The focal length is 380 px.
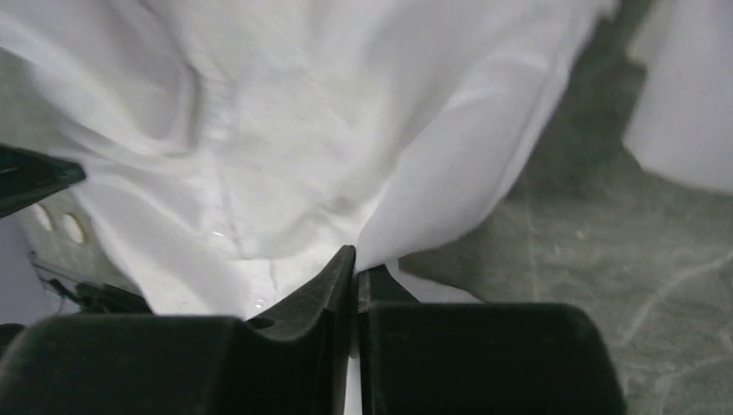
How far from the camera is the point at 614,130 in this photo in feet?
0.445

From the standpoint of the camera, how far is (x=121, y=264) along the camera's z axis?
0.334 meters

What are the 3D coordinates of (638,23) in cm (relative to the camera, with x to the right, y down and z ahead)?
(8.7, -5.9, 12.1)

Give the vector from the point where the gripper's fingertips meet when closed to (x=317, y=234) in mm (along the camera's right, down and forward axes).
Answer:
(-28, -1, 79)

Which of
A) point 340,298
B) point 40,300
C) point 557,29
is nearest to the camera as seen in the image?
point 340,298

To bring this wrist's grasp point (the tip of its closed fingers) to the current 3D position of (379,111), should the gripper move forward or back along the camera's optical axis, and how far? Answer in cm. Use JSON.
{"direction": "forward", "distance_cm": 2.4}

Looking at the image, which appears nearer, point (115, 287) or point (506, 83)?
point (506, 83)

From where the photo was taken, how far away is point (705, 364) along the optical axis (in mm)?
149

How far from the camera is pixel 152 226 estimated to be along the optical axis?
0.310 m

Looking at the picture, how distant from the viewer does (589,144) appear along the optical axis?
0.464 ft

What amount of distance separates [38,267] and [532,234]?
0.811 metres

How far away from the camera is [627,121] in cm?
13.2

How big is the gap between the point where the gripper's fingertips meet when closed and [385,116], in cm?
6.5

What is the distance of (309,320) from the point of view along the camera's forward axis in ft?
0.242

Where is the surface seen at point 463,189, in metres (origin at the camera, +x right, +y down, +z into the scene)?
(0.036, -0.006, 0.151)

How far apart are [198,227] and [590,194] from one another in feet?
0.854

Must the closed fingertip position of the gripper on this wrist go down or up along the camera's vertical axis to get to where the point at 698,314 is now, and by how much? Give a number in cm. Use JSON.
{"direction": "down", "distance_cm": 2.3}

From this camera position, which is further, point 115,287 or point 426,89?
point 115,287

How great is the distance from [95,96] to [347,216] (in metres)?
0.162

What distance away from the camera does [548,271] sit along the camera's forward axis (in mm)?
169

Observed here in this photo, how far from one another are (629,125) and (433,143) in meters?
0.070

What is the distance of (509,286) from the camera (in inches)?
7.16

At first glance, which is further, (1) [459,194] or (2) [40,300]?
(2) [40,300]

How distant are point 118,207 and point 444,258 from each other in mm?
283

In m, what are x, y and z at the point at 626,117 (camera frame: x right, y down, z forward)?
(0.090, -0.032, 0.132)

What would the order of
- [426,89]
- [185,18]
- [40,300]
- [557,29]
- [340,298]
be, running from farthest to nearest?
[40,300]
[185,18]
[426,89]
[557,29]
[340,298]

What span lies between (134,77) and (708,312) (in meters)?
0.302
